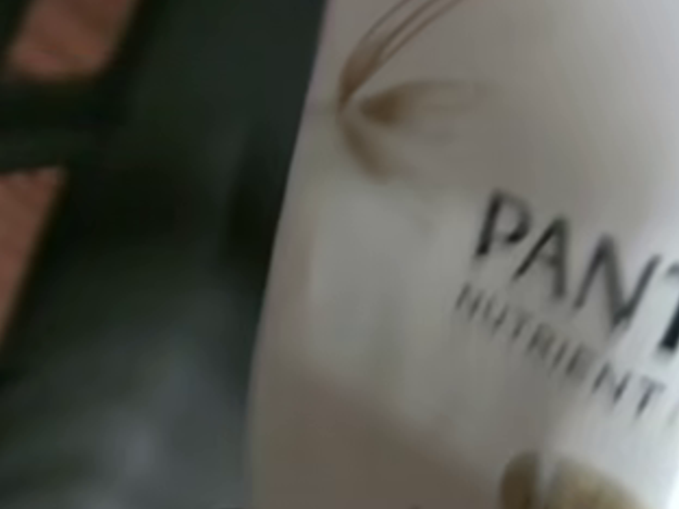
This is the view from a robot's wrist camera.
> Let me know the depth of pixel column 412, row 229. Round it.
6 centimetres
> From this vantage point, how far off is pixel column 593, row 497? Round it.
6 centimetres
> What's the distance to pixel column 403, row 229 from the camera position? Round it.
6 centimetres
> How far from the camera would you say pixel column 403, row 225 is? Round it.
6 centimetres
